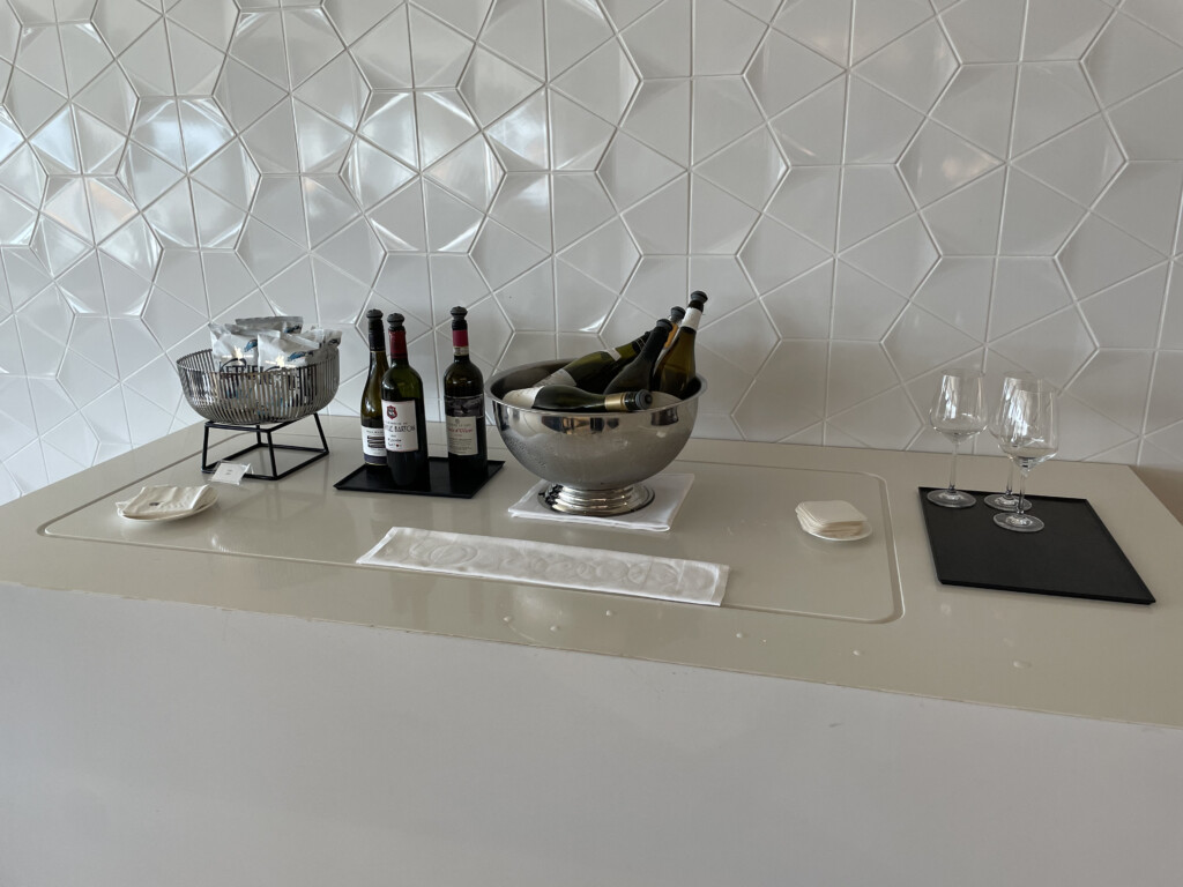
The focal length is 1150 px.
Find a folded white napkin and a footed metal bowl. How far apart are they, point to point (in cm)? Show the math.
Folded white napkin: at (549, 565), depth ≈ 176.0 cm
Footed metal bowl: at (590, 446), depth ≈ 183.8 cm
Gap across the image ≈ 19.3 cm
Depth gap = 183.8 - 176.0 = 7.8 cm
Distance = sqrt(gap across the image^2 + depth gap^2) = sqrt(19.3^2 + 7.8^2) = 20.8 cm
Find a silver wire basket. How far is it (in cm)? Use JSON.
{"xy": [258, 388], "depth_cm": 211.8}
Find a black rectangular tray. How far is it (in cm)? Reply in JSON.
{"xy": [1032, 554], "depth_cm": 175.8}
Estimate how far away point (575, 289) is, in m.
2.313
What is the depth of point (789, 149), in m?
2.123
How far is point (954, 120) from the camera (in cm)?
203.6
